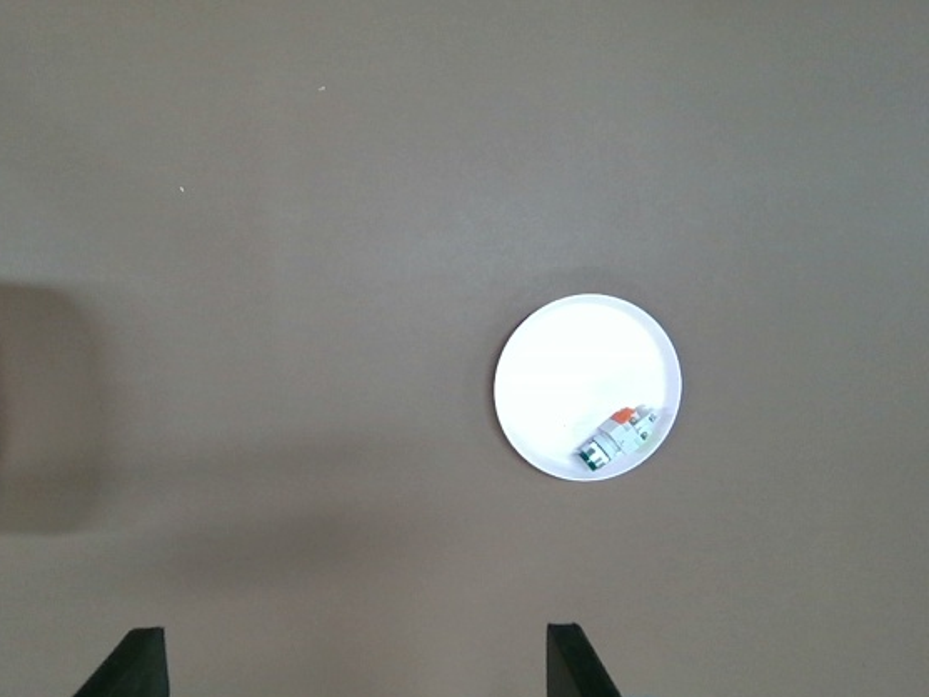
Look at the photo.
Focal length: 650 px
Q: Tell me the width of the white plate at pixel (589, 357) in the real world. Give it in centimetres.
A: About 18.5 cm
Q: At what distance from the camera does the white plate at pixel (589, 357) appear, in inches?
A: About 25.3 in
